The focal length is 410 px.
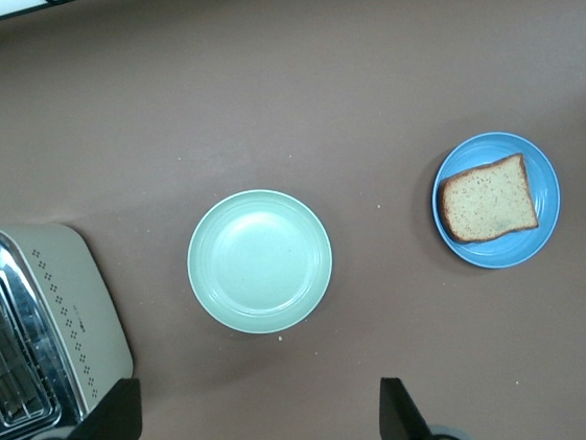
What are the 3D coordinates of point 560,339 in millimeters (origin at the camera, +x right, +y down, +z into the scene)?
(420, 187, 630)

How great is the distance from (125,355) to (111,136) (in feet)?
0.981

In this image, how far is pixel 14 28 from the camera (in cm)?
54.2

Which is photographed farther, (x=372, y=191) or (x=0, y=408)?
(x=372, y=191)

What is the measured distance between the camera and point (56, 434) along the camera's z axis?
1.242 ft

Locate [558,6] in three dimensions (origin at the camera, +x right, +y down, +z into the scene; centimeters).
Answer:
(40.4, -32.4, 62.9)

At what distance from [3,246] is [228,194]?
0.906 ft

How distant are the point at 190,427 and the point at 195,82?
1.613 feet

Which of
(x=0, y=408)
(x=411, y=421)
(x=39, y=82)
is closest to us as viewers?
(x=411, y=421)

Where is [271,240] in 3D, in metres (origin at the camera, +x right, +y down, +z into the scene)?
(-0.031, 0.030, 0.570)

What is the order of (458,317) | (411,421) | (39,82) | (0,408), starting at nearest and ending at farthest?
1. (411,421)
2. (0,408)
3. (39,82)
4. (458,317)

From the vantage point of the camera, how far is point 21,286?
0.374 m

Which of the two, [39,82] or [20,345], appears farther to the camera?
[39,82]

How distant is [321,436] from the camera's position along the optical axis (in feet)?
1.930

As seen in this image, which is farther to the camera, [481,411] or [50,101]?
[481,411]

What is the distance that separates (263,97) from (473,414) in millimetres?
573

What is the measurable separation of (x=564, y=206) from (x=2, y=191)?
2.694 feet

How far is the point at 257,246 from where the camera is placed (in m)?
0.569

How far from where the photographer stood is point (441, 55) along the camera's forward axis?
1.997ft

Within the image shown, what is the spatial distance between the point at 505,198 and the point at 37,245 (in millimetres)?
607

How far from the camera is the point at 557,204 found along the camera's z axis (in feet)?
1.972

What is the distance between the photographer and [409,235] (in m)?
0.603

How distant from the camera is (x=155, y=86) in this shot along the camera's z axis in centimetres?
56.2
